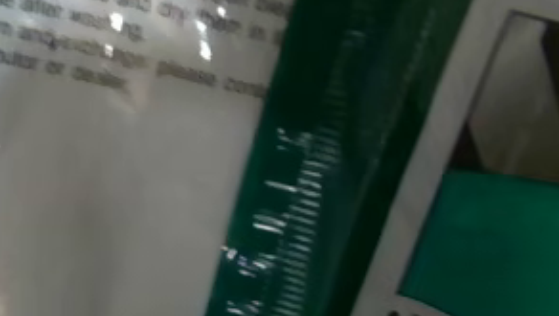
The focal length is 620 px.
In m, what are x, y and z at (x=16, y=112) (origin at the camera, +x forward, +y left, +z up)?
(0.078, 0.034, 0.006)

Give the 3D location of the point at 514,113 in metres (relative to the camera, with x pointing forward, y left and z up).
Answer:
(0.080, -0.028, 0.005)

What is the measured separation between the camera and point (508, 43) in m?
0.08

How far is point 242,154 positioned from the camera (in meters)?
0.08

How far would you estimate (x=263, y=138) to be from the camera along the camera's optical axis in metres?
0.08

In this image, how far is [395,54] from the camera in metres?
0.08

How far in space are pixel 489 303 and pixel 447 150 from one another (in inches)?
0.81

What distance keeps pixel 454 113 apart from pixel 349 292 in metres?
0.03

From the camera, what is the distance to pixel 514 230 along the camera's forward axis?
81 mm

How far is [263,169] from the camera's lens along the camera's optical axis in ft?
0.27

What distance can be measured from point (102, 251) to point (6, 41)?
3.0 centimetres

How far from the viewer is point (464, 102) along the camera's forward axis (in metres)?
0.08

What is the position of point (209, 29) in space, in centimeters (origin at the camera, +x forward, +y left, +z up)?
(7.7, 0.9, 1.5)

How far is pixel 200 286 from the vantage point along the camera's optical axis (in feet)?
0.28

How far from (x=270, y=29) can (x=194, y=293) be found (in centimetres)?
3.6

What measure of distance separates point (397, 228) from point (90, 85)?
4.4 cm

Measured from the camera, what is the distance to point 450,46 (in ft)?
0.26
